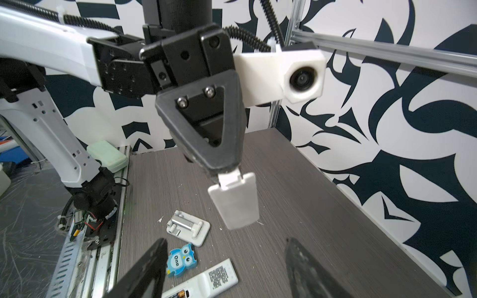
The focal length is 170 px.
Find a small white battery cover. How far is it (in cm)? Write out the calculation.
Pixel: (236, 204)
Endpoints: (215, 205), (257, 191)
Apparent span = sqrt((257 - 215)^2 + (205 - 191)^2) = 44 px
True span: about 2.4 cm
Depth = focal length * true span / apparent span = 170 * 2.4 / 44 = 9.3 cm
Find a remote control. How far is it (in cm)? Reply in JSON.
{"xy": [209, 281], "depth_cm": 36.6}
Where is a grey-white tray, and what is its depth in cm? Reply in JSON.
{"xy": [188, 228], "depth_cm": 45.1}
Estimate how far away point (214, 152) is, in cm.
9.2
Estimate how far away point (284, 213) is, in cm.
52.2
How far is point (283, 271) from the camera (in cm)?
40.3
